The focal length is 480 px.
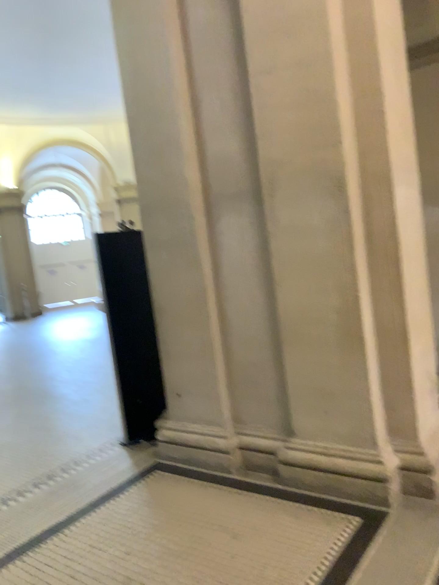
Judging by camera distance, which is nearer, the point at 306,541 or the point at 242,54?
the point at 306,541

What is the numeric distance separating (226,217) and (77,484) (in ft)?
7.11

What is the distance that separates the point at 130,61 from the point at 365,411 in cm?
282

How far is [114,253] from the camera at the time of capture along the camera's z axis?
415 cm

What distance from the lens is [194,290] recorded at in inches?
134

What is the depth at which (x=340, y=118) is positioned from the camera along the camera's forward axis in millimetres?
2643

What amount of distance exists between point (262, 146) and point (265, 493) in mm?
2137

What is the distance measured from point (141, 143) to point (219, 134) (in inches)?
23.8

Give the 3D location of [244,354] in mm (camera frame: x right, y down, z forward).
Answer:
(166, 435, 3322)

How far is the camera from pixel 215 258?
3.36 m

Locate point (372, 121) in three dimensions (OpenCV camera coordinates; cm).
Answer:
(84, -94, 268)

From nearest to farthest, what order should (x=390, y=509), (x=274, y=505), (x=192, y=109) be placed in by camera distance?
1. (x=390, y=509)
2. (x=274, y=505)
3. (x=192, y=109)

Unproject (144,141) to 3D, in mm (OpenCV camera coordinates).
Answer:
(-542, -1059, 3439)

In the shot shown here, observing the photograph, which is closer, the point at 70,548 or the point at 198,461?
the point at 70,548

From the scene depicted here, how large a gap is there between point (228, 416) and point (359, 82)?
2300 mm

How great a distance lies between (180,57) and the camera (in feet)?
10.6

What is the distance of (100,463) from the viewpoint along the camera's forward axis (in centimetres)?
377

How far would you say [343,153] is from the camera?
2.66m

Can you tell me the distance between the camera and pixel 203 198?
3334 millimetres

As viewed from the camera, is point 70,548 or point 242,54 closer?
point 70,548

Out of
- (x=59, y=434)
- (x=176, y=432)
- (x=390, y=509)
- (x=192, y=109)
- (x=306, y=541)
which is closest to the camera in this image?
(x=306, y=541)

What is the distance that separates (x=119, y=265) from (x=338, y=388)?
86.1 inches

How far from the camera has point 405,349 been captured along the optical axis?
2.77 meters
